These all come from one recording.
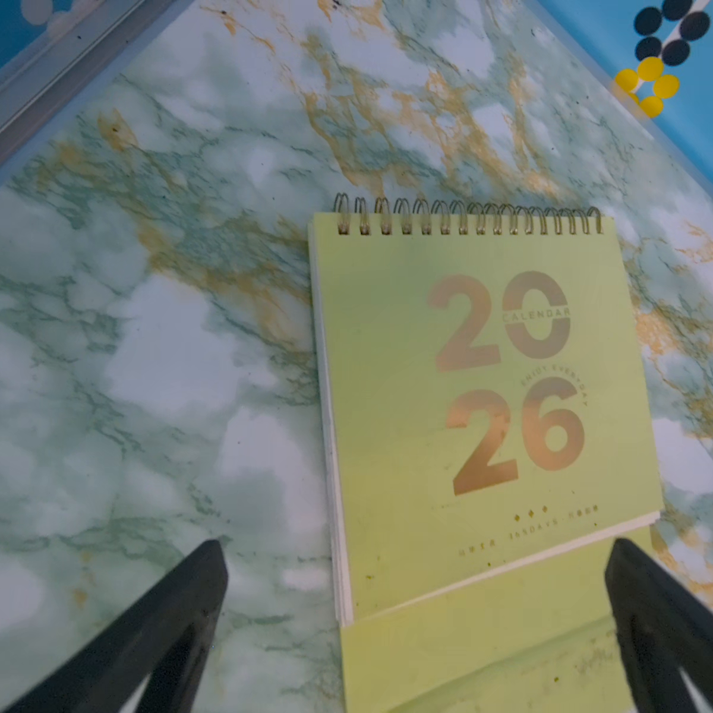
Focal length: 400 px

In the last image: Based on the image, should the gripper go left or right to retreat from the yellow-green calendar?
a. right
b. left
b
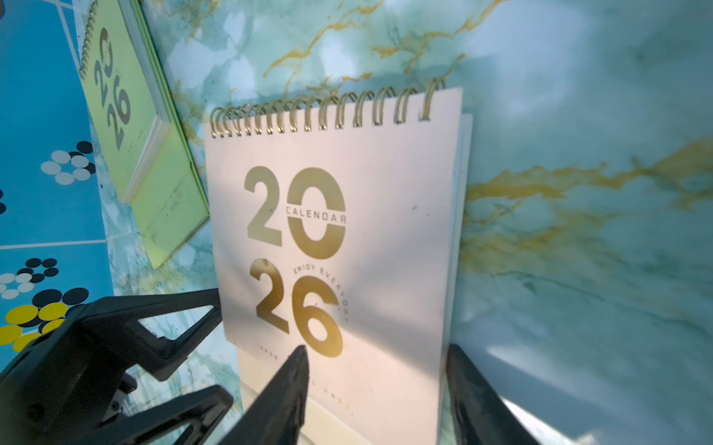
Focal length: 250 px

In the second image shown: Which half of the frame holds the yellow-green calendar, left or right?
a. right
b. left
b
